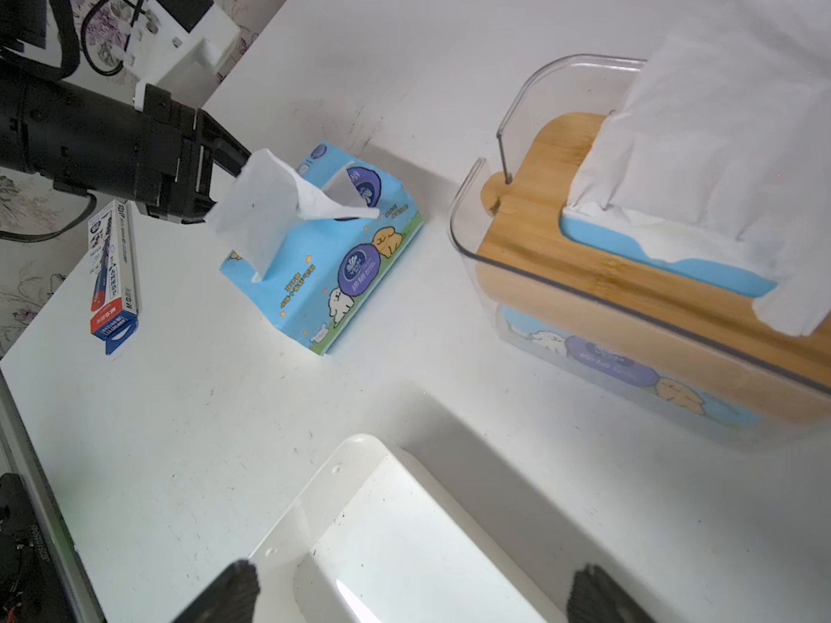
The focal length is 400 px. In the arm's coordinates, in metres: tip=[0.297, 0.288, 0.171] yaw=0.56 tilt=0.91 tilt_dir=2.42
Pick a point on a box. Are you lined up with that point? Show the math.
Box: at (335, 257)
Going straight down, the gripper lands at: (503, 558)
Offset right in the picture: about -0.093 m
Offset up in the picture: about 0.181 m
Picture right, in the arm's axes = (cos(yaw), sin(yaw)) = (cos(0.56), sin(0.56)) = (0.847, 0.531)
Picture up, in the arm's axes = (-sin(yaw), cos(yaw)) = (-0.531, 0.847)
Move = offset right * picture right + offset up * picture up = -0.093 * (0.847, 0.531) + 0.181 * (-0.531, 0.847) = (-0.175, 0.104) m
New position = tip + move = (0.297, 0.288) + (-0.175, 0.104) = (0.122, 0.392) m
Distance to move = sqrt((-0.175)^2 + 0.104^2) = 0.204 m
Lined up (within 0.02 m)? 0.204 >= 0.02, so no
